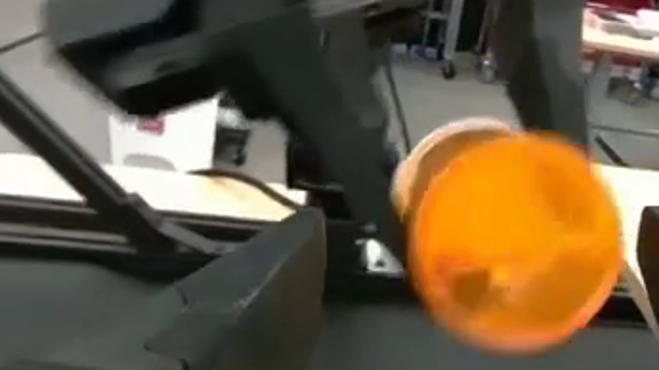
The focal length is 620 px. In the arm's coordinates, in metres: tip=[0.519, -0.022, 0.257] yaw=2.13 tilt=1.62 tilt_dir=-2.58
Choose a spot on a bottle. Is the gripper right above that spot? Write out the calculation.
Bottle: pixel (512, 243)
Where the gripper would land: (470, 284)
Gap right in the image ≈ 0.008 m
Gap up in the image ≈ 0.005 m
Image right, in the arm's axes = (cos(yaw), sin(yaw)) = (cos(2.13), sin(2.13)) = (-0.531, 0.848)
Image up, in the arm's axes = (-sin(yaw), cos(yaw)) = (-0.848, -0.531)
Move = gap right × image right + gap up × image up = 0.008 × (-0.531, 0.848) + 0.005 × (-0.848, -0.531) = (-0.008, 0.004) m
Goal = tip + move = (0.519, -0.022) + (-0.008, 0.004) = (0.511, -0.018) m
Length of the move = √((-0.008)² + 0.004²) = 0.009 m
Lined up (within 0.02 m)? 0.009 < 0.02, so yes
